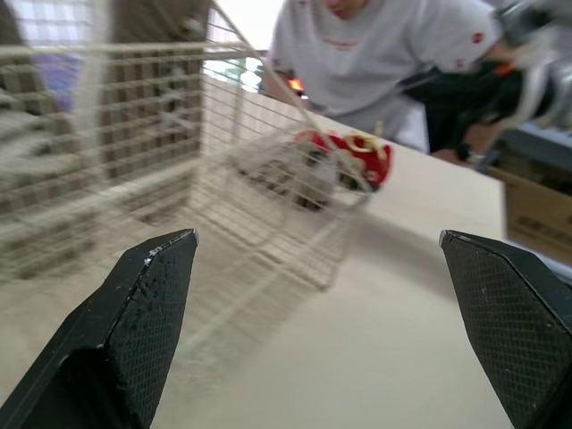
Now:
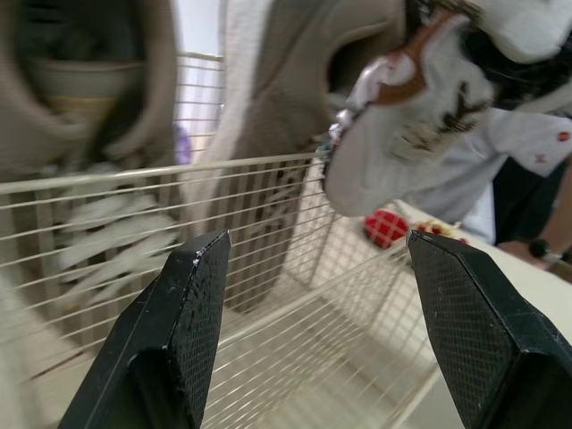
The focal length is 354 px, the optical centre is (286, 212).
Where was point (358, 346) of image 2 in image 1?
[288, 244]
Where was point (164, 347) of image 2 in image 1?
on the gripper
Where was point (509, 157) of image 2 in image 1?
[434, 67]
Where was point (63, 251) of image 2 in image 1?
out of view
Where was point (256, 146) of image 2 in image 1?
[134, 37]
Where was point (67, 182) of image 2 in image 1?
out of view
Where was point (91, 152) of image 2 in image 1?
out of view
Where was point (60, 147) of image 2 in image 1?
out of view
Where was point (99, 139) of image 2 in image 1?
out of view
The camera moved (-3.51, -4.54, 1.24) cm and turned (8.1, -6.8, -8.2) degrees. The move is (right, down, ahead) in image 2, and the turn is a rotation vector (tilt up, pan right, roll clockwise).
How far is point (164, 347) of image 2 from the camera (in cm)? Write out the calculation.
Same point in image 1: it moves with the camera, so can't triangulate
Depth by eye ≈ 5.7 cm
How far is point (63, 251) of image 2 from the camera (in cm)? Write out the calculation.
Same point in image 1: out of view, so can't triangulate
Depth by eye ≈ 16.0 cm
